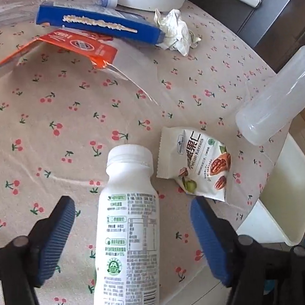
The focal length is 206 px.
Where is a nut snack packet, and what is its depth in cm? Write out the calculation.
Pixel: (194, 167)
Edges: (189, 194), (198, 130)
Apparent size = sqrt((198 - 189)**2 + (194 - 130)**2) = 65 px
True size ~ 6.8 cm
Distance from the camera = focal length * true size / apparent size = 206 * 6.8 / 65 = 21.6 cm
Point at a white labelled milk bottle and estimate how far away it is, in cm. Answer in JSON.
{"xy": [127, 238], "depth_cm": 12.7}
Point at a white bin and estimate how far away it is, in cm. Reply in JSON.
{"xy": [284, 197], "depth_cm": 41.6}
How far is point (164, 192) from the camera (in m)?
0.198
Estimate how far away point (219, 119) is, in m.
0.260
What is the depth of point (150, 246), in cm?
12.9
